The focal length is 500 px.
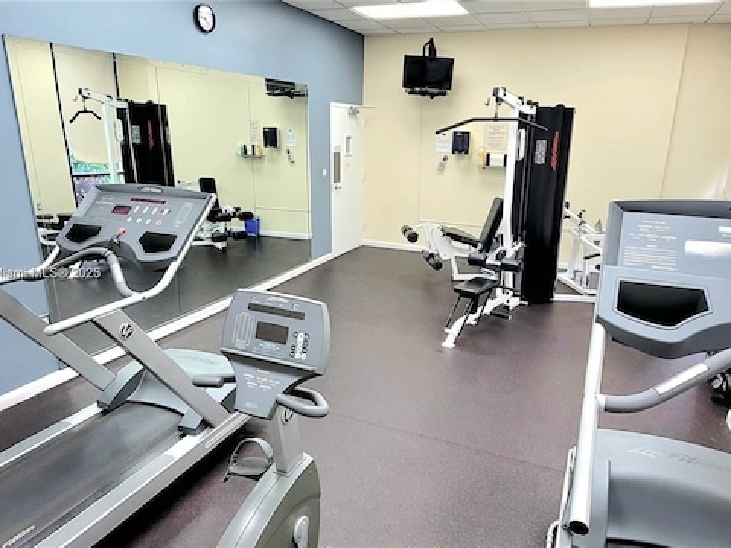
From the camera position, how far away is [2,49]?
9.56ft

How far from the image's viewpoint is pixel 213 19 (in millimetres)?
4345

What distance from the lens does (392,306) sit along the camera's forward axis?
503 centimetres

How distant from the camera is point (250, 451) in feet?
9.00

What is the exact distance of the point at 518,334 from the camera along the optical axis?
14.4 feet

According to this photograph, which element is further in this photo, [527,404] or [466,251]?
[466,251]

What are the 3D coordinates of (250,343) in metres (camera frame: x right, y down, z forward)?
(-0.35, 0.21, 1.55)

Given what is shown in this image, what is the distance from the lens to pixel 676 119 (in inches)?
223

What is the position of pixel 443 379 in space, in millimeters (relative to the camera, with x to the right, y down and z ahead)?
(568, 760, 3554)

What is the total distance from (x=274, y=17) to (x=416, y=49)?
7.50 ft

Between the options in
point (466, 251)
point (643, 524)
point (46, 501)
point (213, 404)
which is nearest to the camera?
point (643, 524)

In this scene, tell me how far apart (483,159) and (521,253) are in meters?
2.12

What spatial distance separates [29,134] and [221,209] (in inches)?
87.6

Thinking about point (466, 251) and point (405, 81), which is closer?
point (466, 251)

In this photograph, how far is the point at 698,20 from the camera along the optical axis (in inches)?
205

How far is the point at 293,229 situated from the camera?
6141mm

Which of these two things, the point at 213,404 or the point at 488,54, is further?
the point at 488,54

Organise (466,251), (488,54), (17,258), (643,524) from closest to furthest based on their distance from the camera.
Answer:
1. (643,524)
2. (17,258)
3. (466,251)
4. (488,54)

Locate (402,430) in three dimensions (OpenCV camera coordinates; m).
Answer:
(0.22, 0.92, 2.93)

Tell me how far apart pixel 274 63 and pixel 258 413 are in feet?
14.9

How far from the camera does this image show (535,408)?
315cm

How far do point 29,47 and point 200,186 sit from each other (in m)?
1.91

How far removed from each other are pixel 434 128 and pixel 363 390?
4552mm
